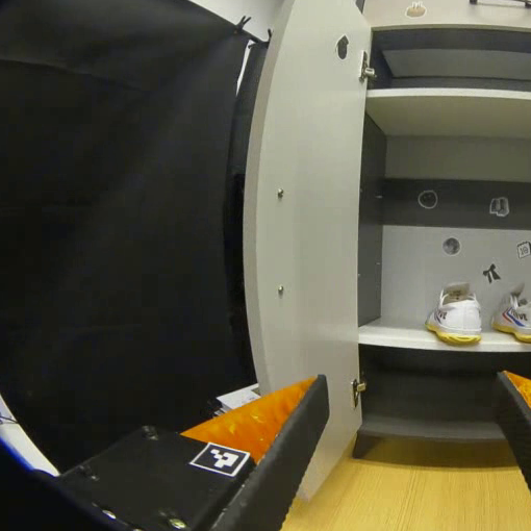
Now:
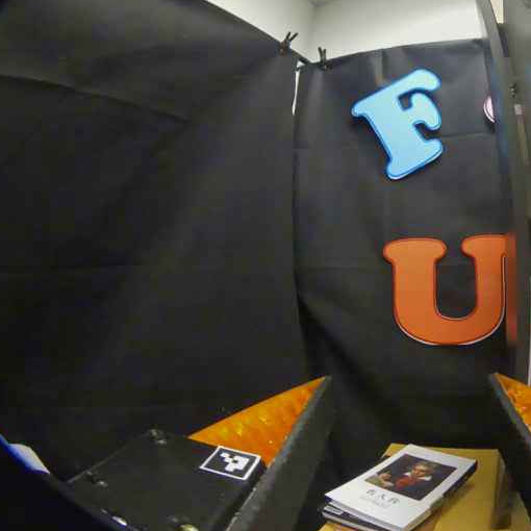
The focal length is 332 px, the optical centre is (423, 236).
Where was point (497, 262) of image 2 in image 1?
hidden
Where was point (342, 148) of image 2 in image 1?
hidden
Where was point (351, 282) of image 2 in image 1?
hidden
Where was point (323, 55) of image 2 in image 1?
[271, 35]
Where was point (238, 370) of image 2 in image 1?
[171, 293]
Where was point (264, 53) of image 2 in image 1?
[221, 35]
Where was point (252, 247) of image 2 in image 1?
[191, 194]
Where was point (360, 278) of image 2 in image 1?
hidden
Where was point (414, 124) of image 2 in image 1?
hidden
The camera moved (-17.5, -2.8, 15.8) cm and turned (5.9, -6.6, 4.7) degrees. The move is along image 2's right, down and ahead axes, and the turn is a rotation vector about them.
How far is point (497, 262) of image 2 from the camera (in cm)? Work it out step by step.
Match in image 1: hidden, so can't triangulate
Depth ≈ 78.7 cm
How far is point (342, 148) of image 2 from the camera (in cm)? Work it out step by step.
Match in image 1: hidden, so can't triangulate
Depth ≈ 84.5 cm
